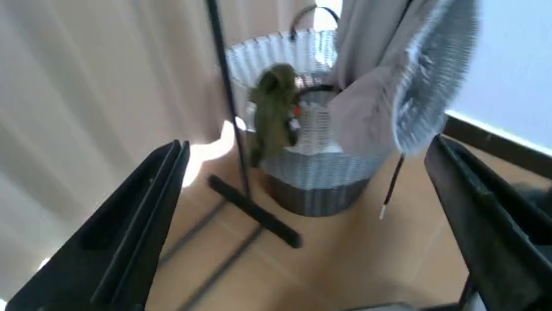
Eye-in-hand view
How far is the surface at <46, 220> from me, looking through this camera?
About 82.8 centimetres

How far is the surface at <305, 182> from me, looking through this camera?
About 89.3 centimetres

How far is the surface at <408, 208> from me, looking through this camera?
About 105.0 centimetres

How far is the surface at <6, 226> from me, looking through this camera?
About 75.8 centimetres

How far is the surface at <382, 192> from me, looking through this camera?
About 109.3 centimetres

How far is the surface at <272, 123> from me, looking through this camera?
About 70.3 centimetres

